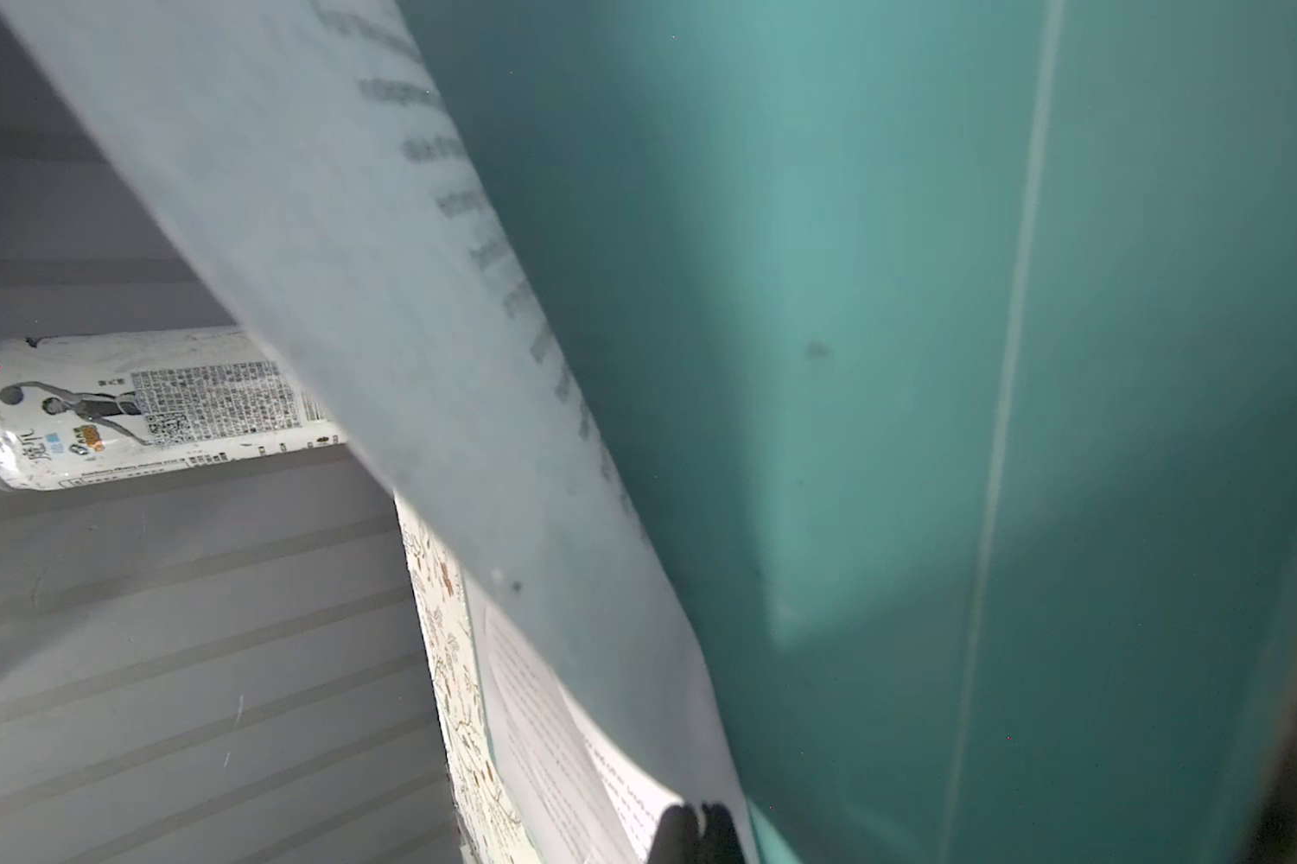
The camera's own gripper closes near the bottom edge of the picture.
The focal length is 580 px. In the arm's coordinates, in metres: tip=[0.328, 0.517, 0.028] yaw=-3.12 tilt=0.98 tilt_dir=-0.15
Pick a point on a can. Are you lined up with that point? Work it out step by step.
Can: pixel (80, 408)
Where the gripper would land if it went straight down: (745, 805)
Offset right in the picture ≈ -0.262 m
Offset up in the picture ≈ 0.040 m
Picture right, in the arm's axes = (cos(yaw), sin(yaw)) = (cos(-3.12), sin(-3.12)) = (-1.000, -0.022)
Picture up, in the arm's axes = (-sin(yaw), cos(yaw)) = (0.022, -1.000)
Move = offset right × picture right + offset up × picture up = -0.262 × (-1.000, -0.022) + 0.040 × (0.022, -1.000) = (0.263, -0.034) m
Goal = tip + move = (0.328, 0.517) + (0.263, -0.034) = (0.591, 0.483) m
Length of the move = √(0.263² + (-0.034)²) = 0.265 m
Lined up (within 0.02 m)? 0.265 ≥ 0.02, so no
